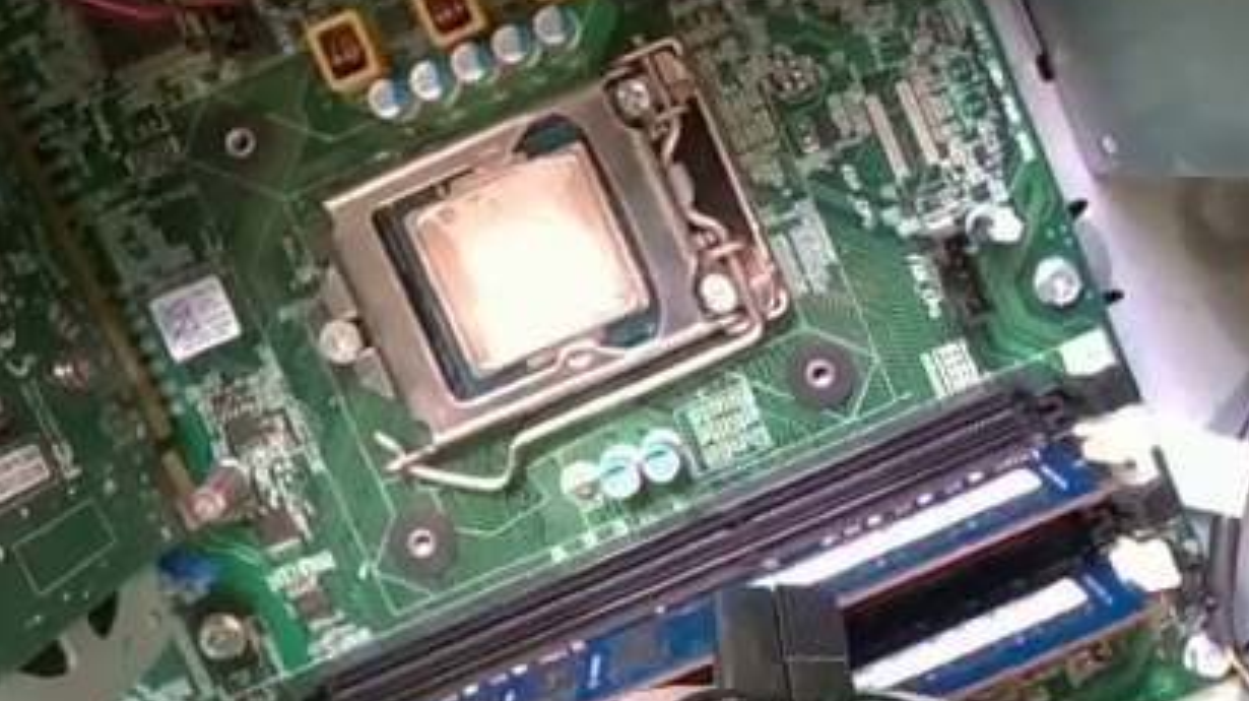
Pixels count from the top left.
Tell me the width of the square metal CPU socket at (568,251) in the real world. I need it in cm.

4.7

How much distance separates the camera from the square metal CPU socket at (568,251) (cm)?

20.0

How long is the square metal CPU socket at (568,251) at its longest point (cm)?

6.8

